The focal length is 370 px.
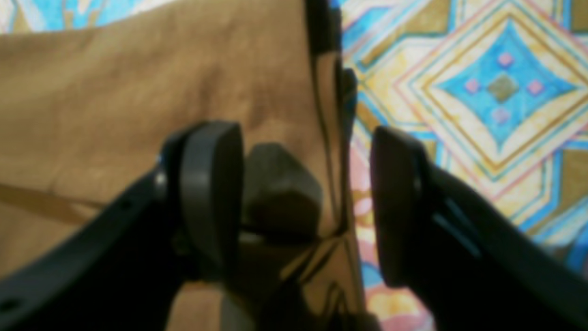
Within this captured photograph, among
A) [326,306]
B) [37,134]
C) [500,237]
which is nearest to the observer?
[500,237]

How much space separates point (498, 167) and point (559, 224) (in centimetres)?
2.3

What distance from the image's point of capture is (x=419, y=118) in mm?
126

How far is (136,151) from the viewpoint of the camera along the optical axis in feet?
0.433

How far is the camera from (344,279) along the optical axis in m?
0.107

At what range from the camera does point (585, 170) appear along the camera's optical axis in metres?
0.109

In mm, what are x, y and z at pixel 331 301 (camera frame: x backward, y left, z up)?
(-107, -11, -39)

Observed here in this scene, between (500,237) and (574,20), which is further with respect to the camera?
(574,20)

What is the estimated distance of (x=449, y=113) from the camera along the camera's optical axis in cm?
12.4

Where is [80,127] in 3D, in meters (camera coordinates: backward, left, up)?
(-0.137, 0.078, 0.014)

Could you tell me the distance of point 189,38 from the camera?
126mm

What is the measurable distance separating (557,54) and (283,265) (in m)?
0.109

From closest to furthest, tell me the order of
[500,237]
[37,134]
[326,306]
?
[500,237] < [326,306] < [37,134]

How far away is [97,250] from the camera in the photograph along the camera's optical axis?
0.221ft

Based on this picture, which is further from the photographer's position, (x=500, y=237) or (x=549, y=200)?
(x=549, y=200)

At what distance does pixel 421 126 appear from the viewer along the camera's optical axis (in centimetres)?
12.6

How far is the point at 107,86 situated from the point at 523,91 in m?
0.141

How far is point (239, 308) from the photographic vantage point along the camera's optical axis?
0.112 meters

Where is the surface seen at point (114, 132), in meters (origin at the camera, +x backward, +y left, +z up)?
(-0.134, 0.064, 0.012)

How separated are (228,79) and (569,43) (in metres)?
0.109

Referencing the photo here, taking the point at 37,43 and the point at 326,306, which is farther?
the point at 37,43

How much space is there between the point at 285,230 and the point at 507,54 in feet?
0.302

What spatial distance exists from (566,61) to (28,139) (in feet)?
0.624
